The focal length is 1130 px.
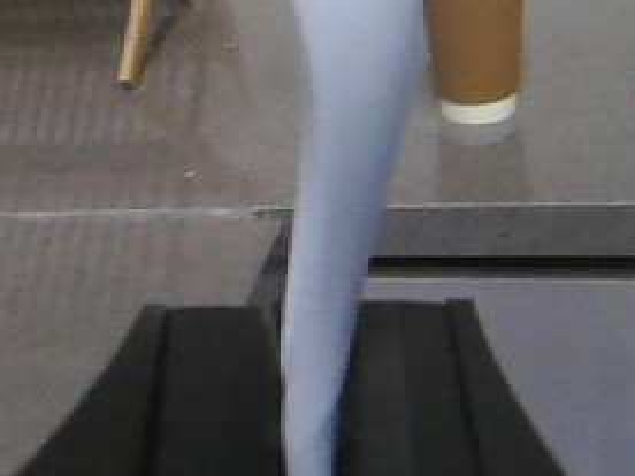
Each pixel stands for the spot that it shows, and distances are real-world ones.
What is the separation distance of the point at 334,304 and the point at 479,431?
0.062ft

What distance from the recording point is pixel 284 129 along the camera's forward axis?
0.905m

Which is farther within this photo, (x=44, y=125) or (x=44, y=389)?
(x=44, y=125)

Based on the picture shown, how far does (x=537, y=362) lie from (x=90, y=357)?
317 millimetres

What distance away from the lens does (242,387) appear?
0.342 ft

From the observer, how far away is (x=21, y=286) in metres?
0.758

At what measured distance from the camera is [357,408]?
0.330 feet

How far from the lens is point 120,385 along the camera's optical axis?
101 millimetres

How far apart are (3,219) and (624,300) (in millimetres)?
443

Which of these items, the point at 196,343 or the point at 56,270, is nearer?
the point at 196,343

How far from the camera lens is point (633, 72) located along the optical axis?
3.007ft

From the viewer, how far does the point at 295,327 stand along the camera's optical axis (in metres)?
0.107

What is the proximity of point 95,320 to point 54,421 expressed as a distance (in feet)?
0.300

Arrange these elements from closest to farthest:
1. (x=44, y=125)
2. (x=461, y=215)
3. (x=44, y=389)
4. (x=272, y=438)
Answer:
(x=272, y=438) → (x=44, y=389) → (x=461, y=215) → (x=44, y=125)

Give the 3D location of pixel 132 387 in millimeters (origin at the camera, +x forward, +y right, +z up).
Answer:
(100, -16, -13)

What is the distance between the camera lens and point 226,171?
855 millimetres

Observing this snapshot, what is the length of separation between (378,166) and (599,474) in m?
0.783

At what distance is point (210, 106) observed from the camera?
965 millimetres

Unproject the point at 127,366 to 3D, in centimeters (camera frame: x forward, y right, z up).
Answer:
(10.5, -1.7, -1.2)

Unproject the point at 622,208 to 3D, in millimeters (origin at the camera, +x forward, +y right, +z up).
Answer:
(745, 198, 20)

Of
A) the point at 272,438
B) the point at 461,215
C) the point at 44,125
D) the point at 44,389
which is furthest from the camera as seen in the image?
the point at 44,125

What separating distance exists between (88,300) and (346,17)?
655mm
